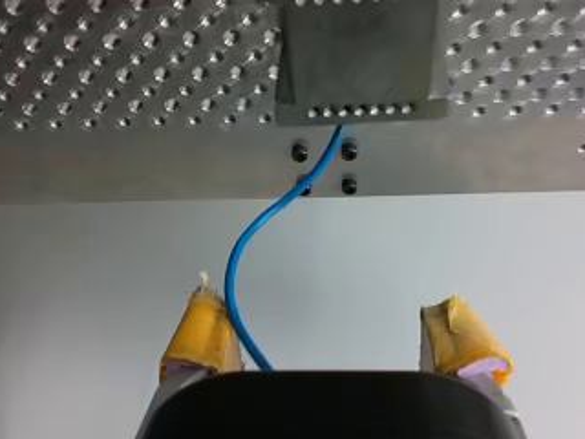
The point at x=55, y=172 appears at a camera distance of 360 millimeters.
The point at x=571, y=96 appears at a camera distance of 295 millimeters.
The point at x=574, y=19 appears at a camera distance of 261 millimeters.
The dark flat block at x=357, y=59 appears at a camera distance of 285 millimeters.
